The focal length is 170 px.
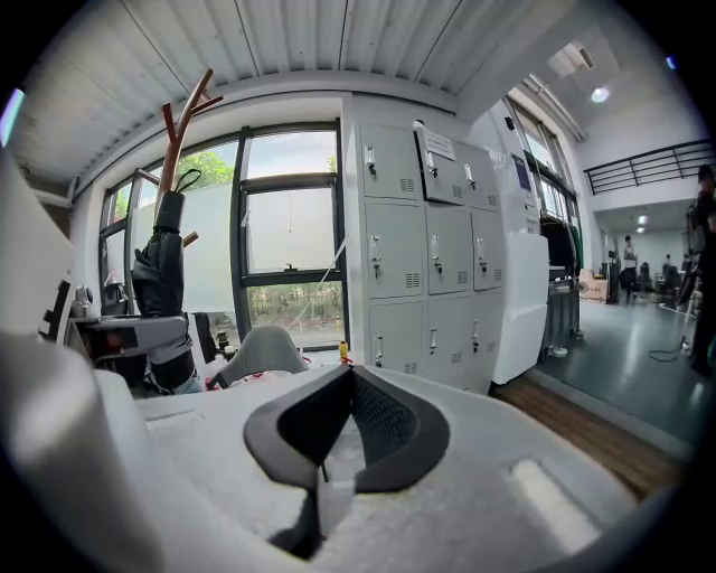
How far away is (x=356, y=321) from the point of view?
3.046 ft

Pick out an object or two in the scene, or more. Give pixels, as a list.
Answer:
- umbrella [160, 274]

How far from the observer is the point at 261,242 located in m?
1.322

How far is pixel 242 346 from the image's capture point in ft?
2.752

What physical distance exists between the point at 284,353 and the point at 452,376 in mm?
984

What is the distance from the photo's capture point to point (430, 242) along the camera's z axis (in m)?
0.751

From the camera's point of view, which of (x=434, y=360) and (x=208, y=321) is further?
(x=208, y=321)

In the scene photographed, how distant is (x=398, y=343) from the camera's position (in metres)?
0.766

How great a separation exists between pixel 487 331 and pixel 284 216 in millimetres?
1709

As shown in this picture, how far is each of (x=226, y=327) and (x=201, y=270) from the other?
584mm

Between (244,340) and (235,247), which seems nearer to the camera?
(244,340)

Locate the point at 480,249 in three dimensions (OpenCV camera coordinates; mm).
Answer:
(686, -194, 798)

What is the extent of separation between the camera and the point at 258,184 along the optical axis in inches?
48.24

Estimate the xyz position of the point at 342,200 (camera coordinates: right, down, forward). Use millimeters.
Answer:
(-106, -705, 1344)

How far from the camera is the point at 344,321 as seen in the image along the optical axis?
58.08 inches

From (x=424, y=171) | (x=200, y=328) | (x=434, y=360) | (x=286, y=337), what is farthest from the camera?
(x=200, y=328)

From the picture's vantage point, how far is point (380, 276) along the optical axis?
28.69 inches

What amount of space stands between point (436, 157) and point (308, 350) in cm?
165.2
